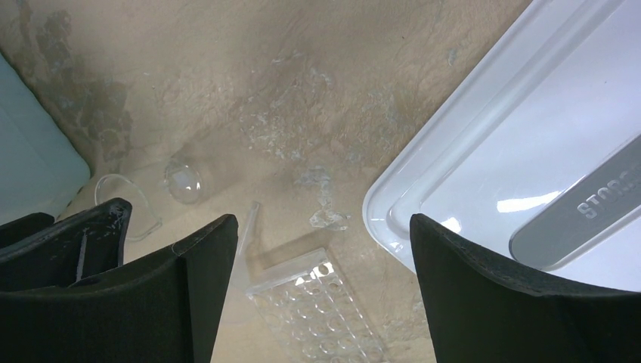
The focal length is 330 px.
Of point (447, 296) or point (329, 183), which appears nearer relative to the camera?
point (447, 296)

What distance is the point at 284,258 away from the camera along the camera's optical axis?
0.31 meters

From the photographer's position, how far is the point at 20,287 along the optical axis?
0.492 feet

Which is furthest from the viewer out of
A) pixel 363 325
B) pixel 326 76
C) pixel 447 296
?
pixel 363 325

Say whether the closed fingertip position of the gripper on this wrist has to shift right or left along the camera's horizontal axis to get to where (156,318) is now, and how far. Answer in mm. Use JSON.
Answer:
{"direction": "left", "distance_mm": 40}

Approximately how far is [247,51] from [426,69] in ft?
0.45

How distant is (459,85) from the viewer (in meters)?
0.21

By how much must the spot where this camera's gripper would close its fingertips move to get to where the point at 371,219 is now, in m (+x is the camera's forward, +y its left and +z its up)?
(0.103, -0.036, -0.010)

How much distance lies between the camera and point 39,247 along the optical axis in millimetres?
158

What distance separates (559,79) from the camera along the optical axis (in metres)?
0.18

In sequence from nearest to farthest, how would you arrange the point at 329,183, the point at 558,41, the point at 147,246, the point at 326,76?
the point at 558,41, the point at 326,76, the point at 329,183, the point at 147,246

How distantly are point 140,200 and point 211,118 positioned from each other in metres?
0.14

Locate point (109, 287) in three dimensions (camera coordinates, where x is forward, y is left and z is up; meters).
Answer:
(0.067, 0.045, -0.021)

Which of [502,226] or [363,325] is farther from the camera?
[363,325]

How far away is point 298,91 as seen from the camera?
25.3 centimetres

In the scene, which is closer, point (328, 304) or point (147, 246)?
point (328, 304)

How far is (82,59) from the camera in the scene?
0.32 meters

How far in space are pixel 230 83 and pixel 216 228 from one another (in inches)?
7.17

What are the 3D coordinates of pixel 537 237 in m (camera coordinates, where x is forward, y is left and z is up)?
(0.213, -0.138, -0.033)

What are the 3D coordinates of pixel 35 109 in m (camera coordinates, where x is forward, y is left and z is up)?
(0.339, 0.304, 0.081)

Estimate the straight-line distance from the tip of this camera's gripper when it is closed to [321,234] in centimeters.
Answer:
13.9

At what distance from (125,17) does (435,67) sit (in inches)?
10.49

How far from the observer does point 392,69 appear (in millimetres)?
225

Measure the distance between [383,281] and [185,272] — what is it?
213 mm

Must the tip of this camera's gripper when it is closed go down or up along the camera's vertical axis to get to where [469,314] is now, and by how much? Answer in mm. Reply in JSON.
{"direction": "down", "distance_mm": 20}

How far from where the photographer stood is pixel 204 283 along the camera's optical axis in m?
0.11

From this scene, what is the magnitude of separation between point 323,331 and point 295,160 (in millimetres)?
170
